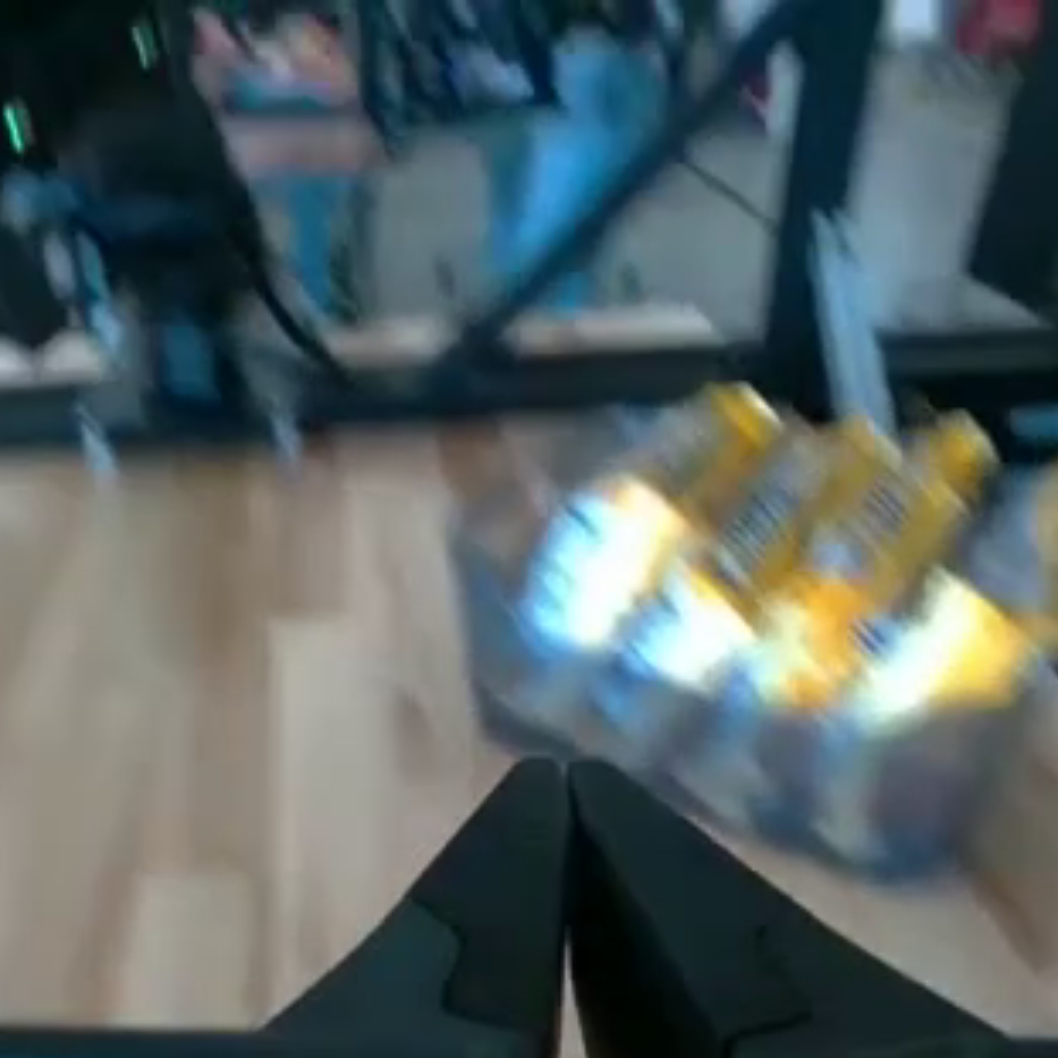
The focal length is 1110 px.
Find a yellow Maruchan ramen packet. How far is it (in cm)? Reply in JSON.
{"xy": [695, 624], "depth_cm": 33.6}
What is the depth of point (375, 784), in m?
0.40
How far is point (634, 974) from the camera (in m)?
0.08
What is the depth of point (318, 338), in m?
0.68
